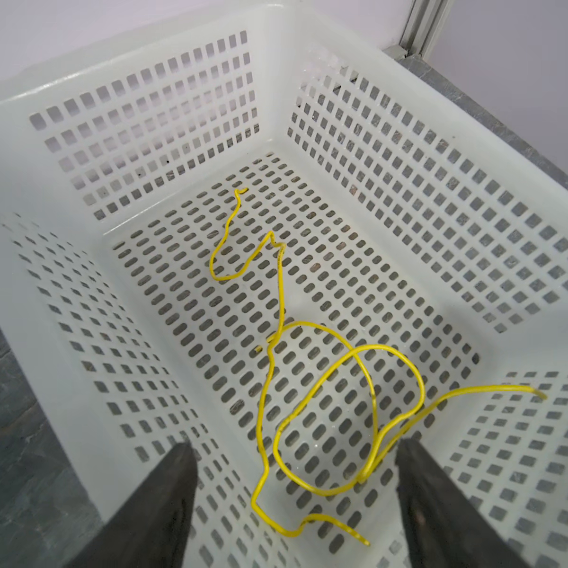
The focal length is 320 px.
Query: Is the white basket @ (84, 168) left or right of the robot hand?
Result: Left.
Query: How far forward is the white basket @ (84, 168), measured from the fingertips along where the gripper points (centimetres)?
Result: 16.7 centimetres.
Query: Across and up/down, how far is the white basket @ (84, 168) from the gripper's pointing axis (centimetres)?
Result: Left by 13.9 centimetres, then up by 5.3 centimetres.
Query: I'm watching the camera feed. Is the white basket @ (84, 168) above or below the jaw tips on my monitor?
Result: Above.
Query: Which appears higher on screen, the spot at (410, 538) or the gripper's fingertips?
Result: The gripper's fingertips.
